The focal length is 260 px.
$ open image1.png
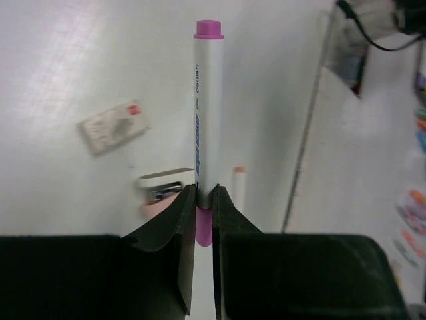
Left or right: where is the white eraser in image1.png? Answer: Left
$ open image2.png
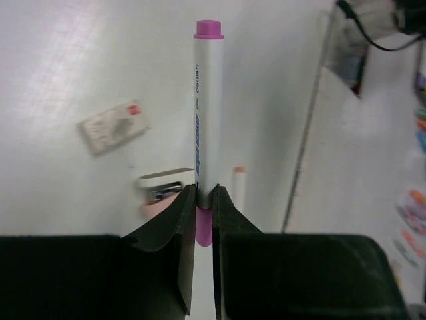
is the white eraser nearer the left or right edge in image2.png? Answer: Left
